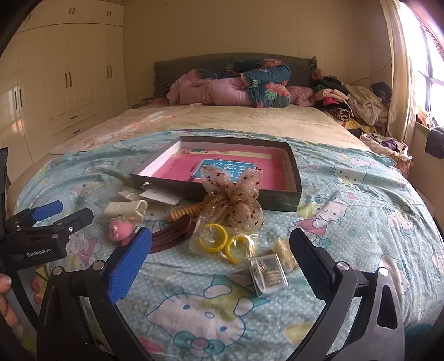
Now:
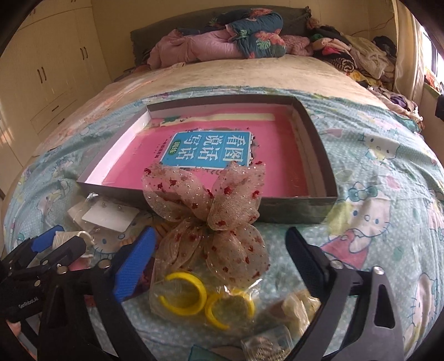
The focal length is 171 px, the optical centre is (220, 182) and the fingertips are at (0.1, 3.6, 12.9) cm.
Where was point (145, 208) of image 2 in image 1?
[185, 198]
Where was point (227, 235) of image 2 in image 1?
[242, 204]
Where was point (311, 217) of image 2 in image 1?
[287, 205]
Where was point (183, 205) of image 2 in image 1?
[220, 188]
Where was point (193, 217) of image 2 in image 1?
[224, 195]
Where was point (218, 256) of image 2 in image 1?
[236, 215]
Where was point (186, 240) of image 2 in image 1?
[219, 206]
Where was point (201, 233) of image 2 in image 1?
[227, 204]
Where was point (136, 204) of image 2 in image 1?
[179, 195]
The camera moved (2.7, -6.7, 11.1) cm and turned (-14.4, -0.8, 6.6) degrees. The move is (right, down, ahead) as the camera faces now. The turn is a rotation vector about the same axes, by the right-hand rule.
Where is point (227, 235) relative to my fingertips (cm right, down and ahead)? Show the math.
In image 1: (242, 204)
Lens distortion: small
With the camera's turn undone = (242, 204) rotated by (14.4, 0.8, -6.6) degrees = (244, 158)
Disparity in y = 158 - 235 = -77 px
Pixels from centre = 158 - 182 = -24 px
Depth = (focal length × move down - pixels from centre × move ahead) / disparity = (171 × (-6.7) - (-24) × 11.1) / (-77) = (-1145.7 - (-266.4)) / (-77) = -879.3 / (-77) = 11.4 cm
Right of the camera = (x - centre x) × depth / focal length = (227 - 220) × 11.4 / 171 = 0.5 cm
Down from the camera = (y - centre y) × depth / focal length = (235 - 182) × 11.4 / 171 = 3.5 cm
Offset = (right, down, depth) - fingertips = (0.5, 3.5, 11.4) - (0.1, 3.6, 12.9) = (0.4, -0.1, -1.5) cm
If I closed now, would that point be between the fingertips? yes
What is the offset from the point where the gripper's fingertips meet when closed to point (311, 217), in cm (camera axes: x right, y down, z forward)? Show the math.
In image 1: (287, 205)
Lens distortion: large, but it mostly cancels out here
With the camera's turn undone = (287, 205) rotated by (14.4, 0.8, -6.6) degrees = (290, 154)
Disparity in y = 154 - 217 = -63 px
Pixels from centre = 154 - 182 = -28 px
Depth = (focal length × move down - pixels from centre × move ahead) / disparity = (171 × (-6.7) - (-28) × 11.1) / (-63) = (-1145.7 - (-310.8)) / (-63) = -834.9 / (-63) = 13.3 cm
Right of the camera ≈ 8.0 cm
Down from the camera ≈ 3.1 cm
Offset = (right, down, depth) - fingertips = (8.0, 3.1, 13.3) - (0.1, 3.6, 12.9) = (7.9, -0.5, 0.4) cm
If I closed now, would that point be between the fingertips? no
